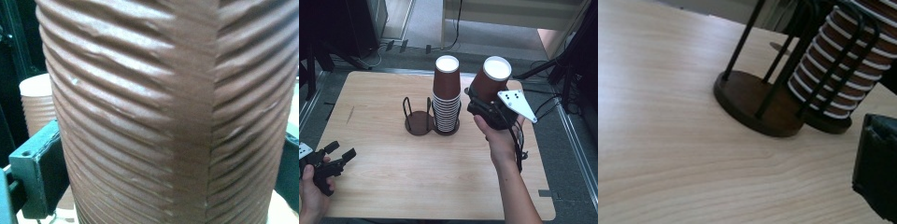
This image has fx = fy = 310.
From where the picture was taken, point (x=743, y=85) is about 36.2 centimetres away.
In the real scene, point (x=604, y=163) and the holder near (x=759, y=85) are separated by 22.8 centimetres, point to point.
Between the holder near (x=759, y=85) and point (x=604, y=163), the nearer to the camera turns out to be point (x=604, y=163).
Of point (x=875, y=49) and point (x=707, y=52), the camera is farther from point (x=707, y=52).
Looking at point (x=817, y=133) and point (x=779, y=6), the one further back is point (x=779, y=6).
